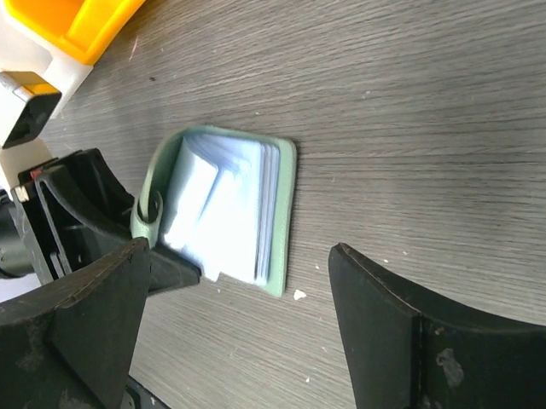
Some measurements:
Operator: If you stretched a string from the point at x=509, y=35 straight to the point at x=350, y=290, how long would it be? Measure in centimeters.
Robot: Straight line: 11.6 cm.
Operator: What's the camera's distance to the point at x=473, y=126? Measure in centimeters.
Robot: Depth: 16.0 cm.
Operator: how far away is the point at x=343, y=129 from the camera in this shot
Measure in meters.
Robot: Depth: 0.198 m.
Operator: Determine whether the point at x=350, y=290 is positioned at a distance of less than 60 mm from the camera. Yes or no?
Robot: no
